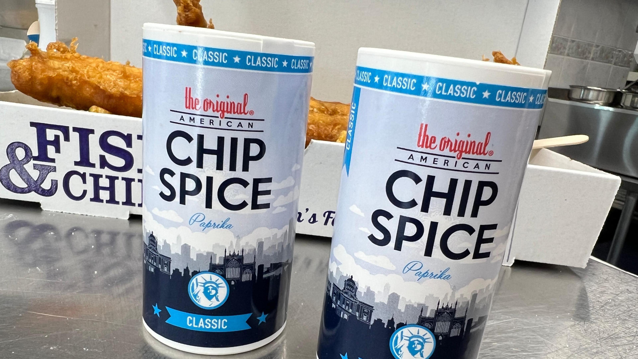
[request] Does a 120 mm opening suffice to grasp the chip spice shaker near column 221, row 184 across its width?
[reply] Yes.
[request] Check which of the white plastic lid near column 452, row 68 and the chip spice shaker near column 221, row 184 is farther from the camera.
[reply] chip spice shaker
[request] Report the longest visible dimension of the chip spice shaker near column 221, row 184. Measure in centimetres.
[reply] 13.7
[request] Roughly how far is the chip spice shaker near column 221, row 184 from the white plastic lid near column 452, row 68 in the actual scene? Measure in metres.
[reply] 0.105
